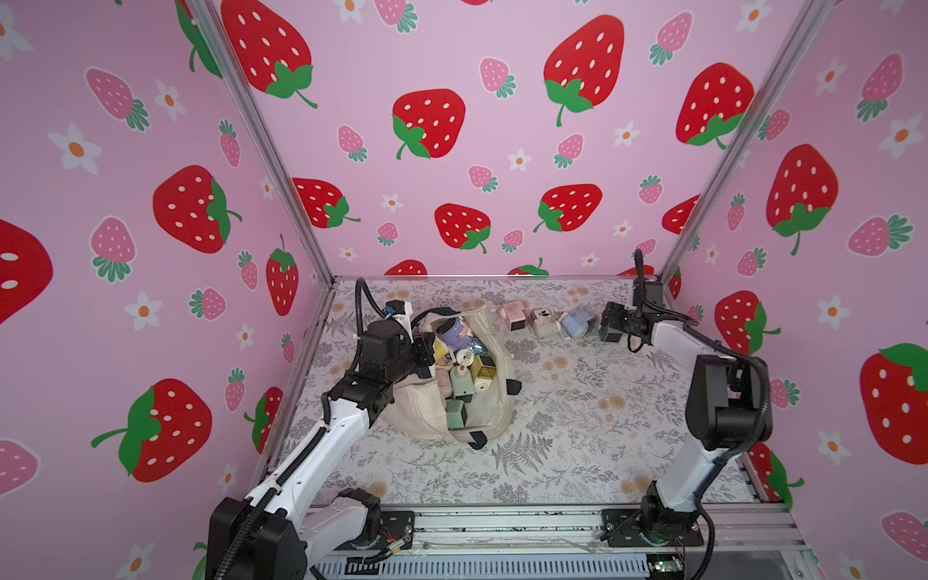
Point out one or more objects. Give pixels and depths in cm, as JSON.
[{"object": "pink pencil sharpener", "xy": [514, 310], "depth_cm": 107.6}]
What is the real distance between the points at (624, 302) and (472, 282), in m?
0.514
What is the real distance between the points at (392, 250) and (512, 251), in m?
0.402
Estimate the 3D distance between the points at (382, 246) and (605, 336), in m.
0.764
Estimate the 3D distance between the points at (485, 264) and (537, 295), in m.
0.209
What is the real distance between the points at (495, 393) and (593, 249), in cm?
61.4
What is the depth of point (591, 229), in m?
1.124
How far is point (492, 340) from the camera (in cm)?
85.3
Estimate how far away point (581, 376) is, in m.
0.998
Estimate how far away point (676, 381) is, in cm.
98.7
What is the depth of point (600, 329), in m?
1.065
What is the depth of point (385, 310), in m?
0.698
